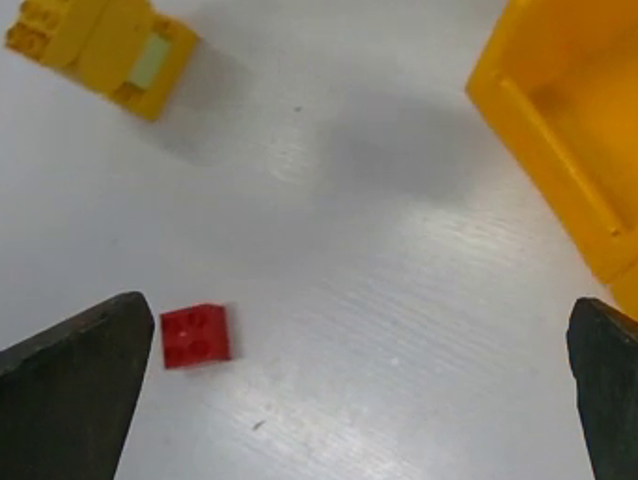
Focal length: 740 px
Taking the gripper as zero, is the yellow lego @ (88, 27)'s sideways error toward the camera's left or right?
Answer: left
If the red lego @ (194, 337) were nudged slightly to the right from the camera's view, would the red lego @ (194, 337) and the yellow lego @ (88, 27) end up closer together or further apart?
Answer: further apart
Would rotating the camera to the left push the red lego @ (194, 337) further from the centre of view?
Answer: no
